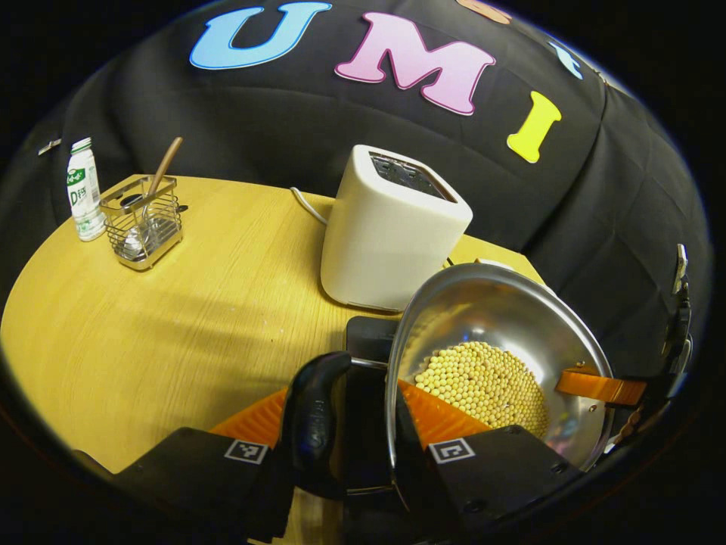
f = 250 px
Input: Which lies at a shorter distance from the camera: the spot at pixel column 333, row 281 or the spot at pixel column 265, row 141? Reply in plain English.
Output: The spot at pixel column 333, row 281.
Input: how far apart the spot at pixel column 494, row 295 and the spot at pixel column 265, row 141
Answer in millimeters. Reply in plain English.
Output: Just about 600 mm.
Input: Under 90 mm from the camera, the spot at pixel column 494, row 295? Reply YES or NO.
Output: NO
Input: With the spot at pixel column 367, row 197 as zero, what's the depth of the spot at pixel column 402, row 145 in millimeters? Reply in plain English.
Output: It's 345 mm farther away.
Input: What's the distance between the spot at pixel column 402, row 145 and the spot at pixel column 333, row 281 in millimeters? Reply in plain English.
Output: approx 475 mm
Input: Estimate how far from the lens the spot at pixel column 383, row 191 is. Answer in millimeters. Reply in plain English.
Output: Looks like 180 mm.
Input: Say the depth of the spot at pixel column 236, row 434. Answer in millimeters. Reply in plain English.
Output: Somewhere near 65 mm.
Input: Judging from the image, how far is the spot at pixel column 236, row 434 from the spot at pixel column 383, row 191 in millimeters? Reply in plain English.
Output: Approximately 193 mm.
